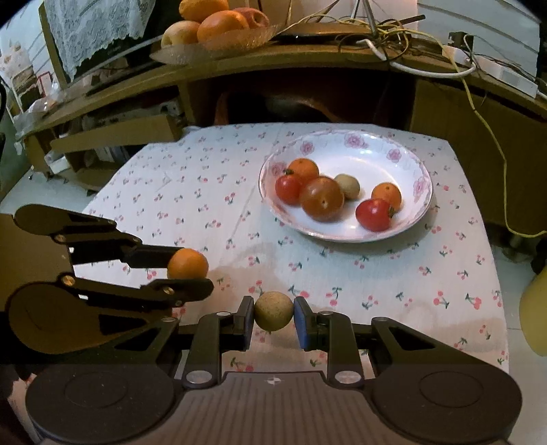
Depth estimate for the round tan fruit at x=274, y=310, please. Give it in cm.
13.1 centimetres
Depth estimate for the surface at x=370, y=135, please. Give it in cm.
28.6 centimetres
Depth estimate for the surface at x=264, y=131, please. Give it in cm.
39.4 centimetres
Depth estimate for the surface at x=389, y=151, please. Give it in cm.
27.4 centimetres
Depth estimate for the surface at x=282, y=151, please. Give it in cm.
29.0 centimetres
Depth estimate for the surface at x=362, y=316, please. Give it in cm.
18.3 centimetres
